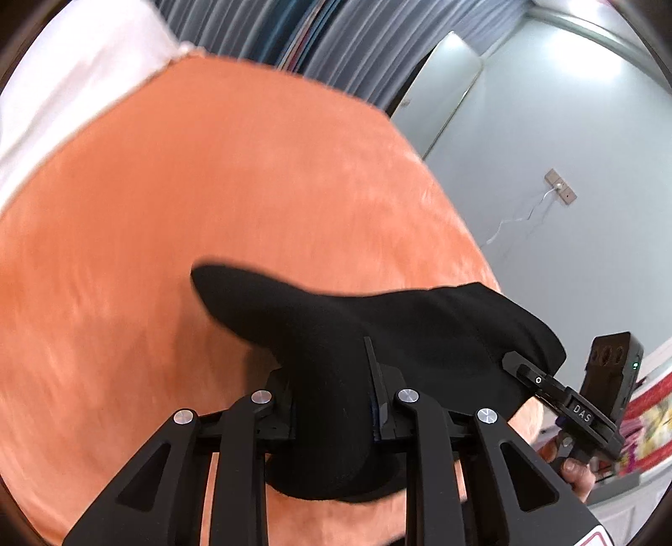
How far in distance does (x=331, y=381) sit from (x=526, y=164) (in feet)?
5.699

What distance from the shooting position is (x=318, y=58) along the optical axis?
1.356 meters

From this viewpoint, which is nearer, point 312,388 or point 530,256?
point 312,388

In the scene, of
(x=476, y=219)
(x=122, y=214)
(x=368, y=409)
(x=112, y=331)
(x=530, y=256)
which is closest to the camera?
(x=368, y=409)

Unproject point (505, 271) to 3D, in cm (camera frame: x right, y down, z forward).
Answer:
(101.9, -5.7, 132.1)

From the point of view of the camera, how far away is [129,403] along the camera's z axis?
0.557 ft

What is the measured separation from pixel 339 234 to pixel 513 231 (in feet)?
4.442

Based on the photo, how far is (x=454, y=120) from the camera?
5.588 ft

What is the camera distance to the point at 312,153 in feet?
1.959

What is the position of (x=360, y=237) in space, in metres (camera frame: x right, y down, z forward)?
(0.047, -0.080, 0.478)

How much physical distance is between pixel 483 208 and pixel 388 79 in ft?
4.013

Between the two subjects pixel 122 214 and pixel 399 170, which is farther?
pixel 399 170

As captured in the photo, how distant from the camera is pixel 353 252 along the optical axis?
17.40 inches

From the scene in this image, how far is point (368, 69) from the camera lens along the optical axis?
1.476m

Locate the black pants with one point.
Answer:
[378,336]

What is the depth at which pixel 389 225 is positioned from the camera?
550 mm

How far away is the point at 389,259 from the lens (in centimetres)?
48.0

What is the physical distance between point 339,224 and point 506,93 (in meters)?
1.864

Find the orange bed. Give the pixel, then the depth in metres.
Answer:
(210, 189), 0.380 metres
